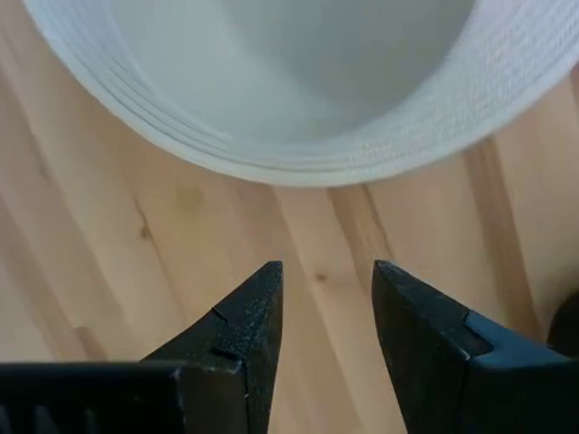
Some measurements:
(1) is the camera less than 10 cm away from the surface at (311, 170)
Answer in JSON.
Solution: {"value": false}
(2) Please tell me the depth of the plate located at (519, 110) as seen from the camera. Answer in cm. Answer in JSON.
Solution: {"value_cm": 21.1}
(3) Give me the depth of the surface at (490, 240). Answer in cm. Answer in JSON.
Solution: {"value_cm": 23.3}
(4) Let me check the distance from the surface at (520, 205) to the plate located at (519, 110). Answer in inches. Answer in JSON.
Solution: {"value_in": 2.2}
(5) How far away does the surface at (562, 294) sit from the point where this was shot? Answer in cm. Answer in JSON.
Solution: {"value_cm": 23.6}
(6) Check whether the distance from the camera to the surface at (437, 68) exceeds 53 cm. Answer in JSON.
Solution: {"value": false}
